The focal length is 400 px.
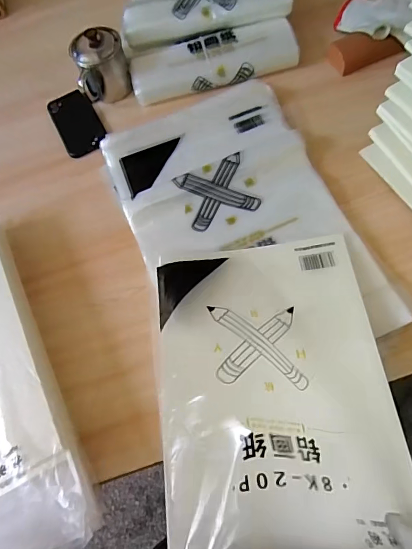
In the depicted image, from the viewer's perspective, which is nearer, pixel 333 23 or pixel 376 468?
pixel 376 468

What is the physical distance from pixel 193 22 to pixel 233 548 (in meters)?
0.75

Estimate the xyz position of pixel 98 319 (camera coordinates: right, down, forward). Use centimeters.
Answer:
(-15.5, 6.6, 57.5)

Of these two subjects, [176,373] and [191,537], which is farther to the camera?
[176,373]

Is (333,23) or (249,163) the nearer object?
(249,163)

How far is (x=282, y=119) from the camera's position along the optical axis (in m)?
0.65

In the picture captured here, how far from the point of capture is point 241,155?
626 mm

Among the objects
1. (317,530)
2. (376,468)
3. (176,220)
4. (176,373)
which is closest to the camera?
(317,530)

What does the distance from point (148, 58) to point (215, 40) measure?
121mm

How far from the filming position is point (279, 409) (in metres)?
0.40

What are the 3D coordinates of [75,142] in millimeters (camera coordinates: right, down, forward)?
(-231, -233, 701)

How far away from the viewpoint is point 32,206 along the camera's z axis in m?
0.67

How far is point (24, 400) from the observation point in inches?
18.66

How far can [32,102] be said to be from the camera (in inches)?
28.92

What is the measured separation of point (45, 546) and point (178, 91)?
0.68m

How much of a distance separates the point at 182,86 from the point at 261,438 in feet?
1.93

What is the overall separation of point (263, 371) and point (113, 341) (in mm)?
232

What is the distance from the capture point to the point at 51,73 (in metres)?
0.76

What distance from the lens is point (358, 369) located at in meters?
0.45

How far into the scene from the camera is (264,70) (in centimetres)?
69.5

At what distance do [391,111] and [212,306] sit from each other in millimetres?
363

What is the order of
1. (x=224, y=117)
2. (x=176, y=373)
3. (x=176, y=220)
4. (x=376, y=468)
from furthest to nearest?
1. (x=224, y=117)
2. (x=176, y=220)
3. (x=176, y=373)
4. (x=376, y=468)

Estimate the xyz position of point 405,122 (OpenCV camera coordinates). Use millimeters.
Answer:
(265, -201, 529)
